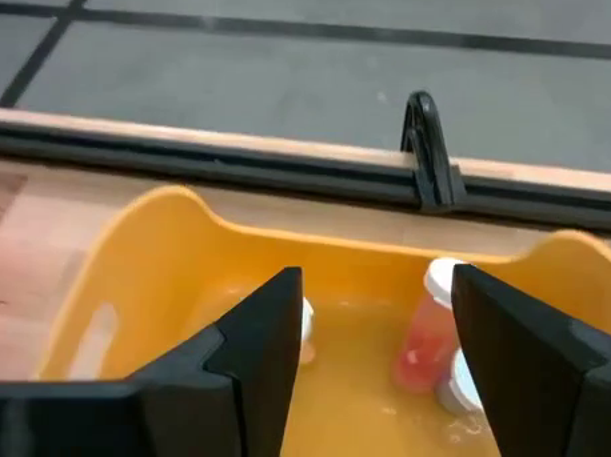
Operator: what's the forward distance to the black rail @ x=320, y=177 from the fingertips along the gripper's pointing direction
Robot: Approximately 14.9 cm
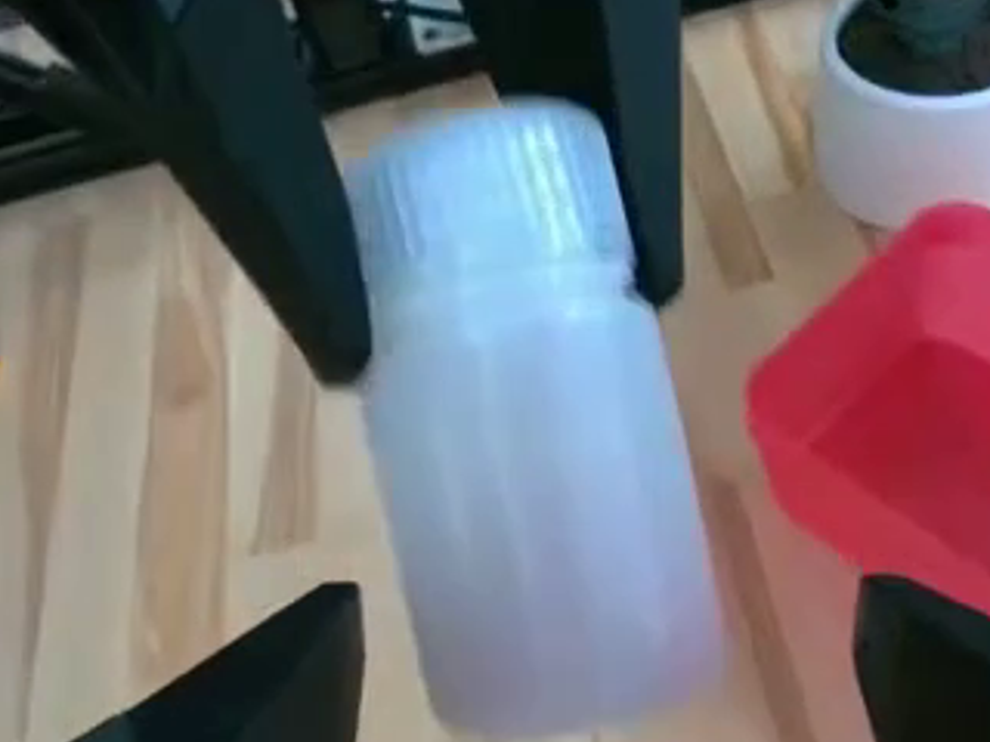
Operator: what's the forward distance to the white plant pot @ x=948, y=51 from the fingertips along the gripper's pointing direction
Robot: Approximately 35.6 cm
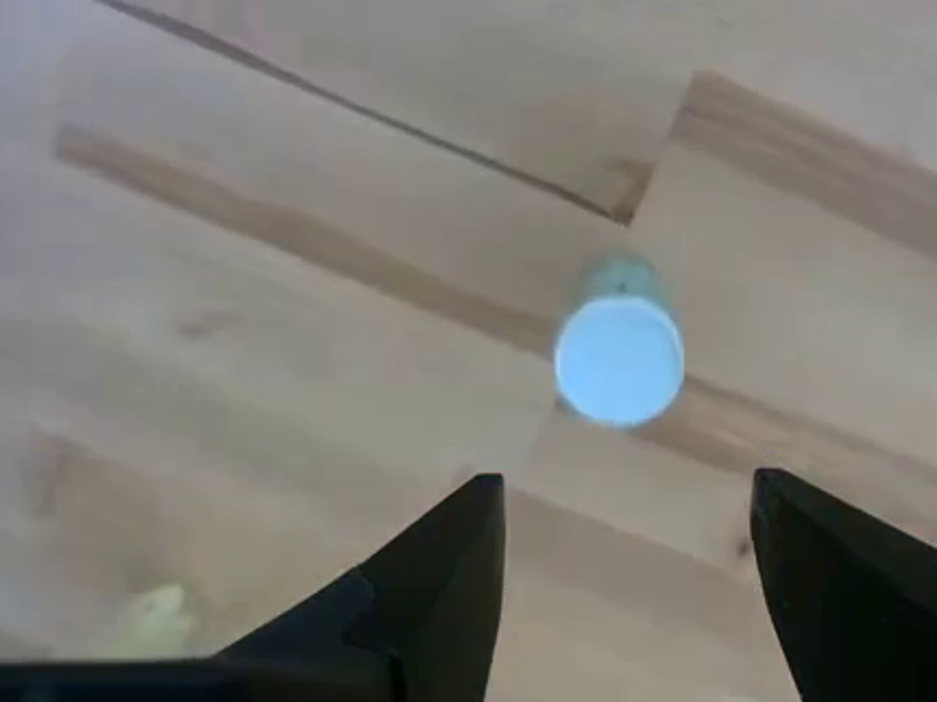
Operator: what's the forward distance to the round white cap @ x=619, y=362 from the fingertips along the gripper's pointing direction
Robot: Approximately 3.8 cm
